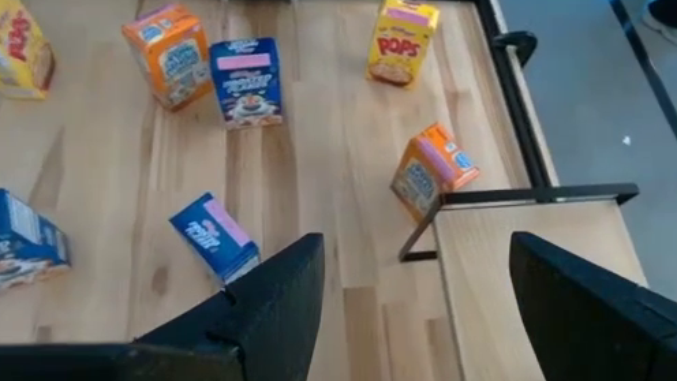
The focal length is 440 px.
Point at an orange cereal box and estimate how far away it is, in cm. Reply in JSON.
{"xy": [164, 36], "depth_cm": 48.1}
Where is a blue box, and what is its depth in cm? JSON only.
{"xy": [243, 59], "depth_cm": 48.0}
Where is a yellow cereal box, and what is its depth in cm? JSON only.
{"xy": [407, 18], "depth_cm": 55.6}
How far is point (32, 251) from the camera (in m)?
0.409
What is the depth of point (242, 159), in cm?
56.4
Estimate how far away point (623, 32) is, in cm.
217.5
